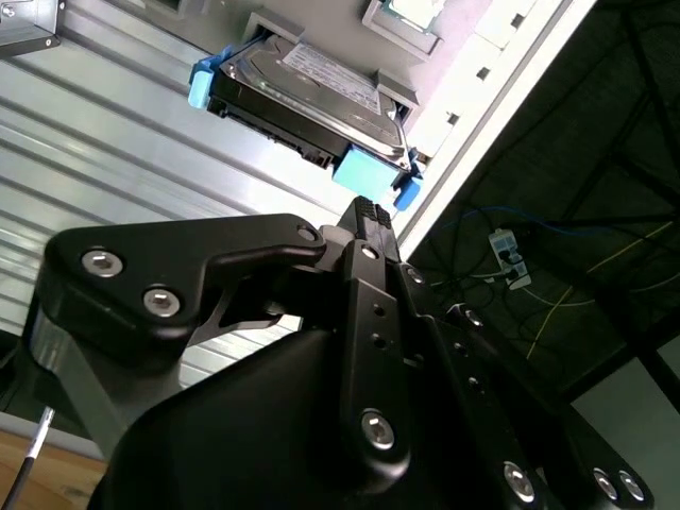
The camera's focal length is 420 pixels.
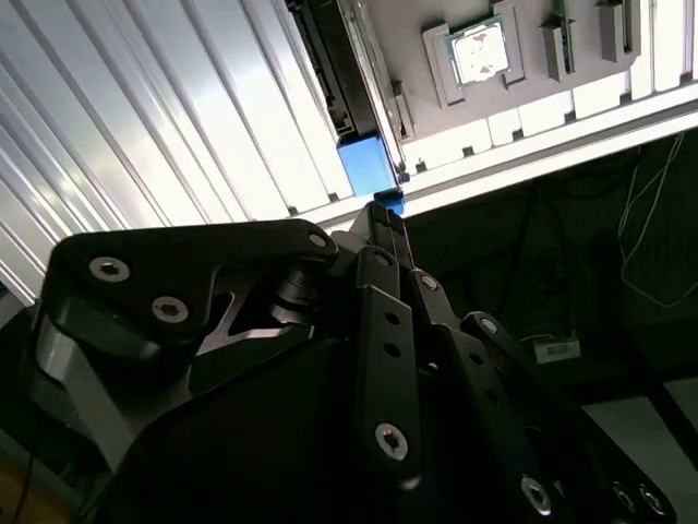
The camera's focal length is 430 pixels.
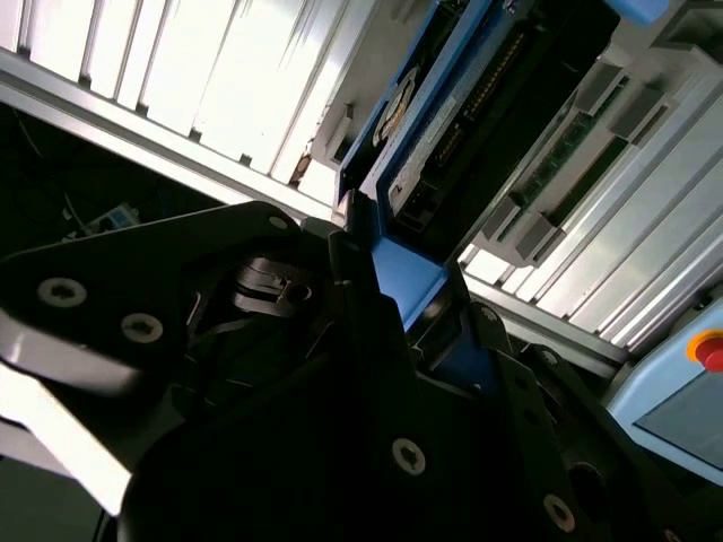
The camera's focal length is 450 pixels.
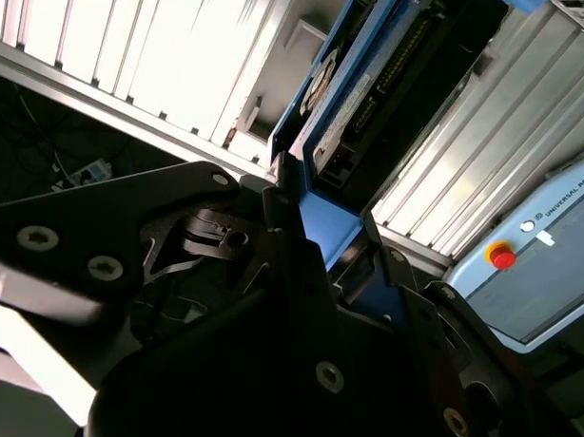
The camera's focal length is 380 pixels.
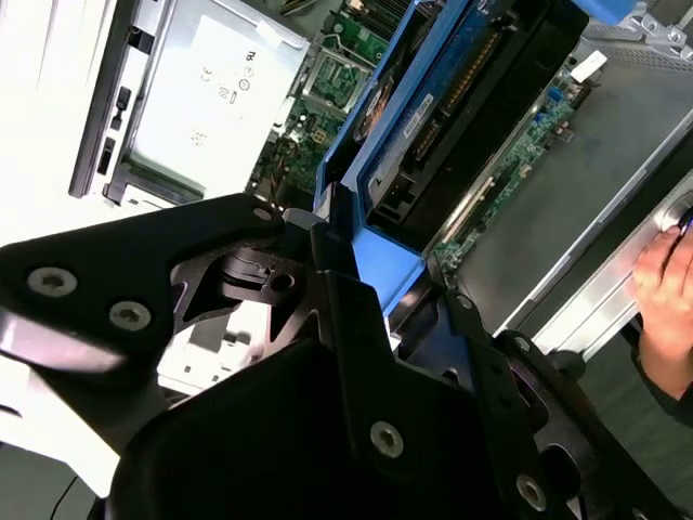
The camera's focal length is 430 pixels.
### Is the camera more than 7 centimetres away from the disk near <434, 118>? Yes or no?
Yes.

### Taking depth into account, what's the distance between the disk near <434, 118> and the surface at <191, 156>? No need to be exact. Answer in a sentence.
It comes to 20 centimetres.

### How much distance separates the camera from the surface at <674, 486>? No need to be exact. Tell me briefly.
Somewhere near 219 centimetres.

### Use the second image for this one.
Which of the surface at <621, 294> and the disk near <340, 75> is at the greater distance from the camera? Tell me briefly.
Farther: the surface at <621, 294>

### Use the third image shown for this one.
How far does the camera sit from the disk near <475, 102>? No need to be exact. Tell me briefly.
Around 12 centimetres.

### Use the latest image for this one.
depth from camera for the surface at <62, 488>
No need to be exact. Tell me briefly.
Approximately 114 centimetres.

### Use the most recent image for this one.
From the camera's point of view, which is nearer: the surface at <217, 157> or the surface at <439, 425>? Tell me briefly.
Going with the surface at <439, 425>.

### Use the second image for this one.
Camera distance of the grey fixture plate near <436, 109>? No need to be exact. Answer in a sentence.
The depth is 33 centimetres.

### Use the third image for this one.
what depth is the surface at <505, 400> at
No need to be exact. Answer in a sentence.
It's roughly 9 centimetres from the lens.

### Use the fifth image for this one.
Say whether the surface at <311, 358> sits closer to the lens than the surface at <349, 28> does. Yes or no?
Yes.

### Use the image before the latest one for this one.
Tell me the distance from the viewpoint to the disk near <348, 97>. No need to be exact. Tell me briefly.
Looks like 14 centimetres.

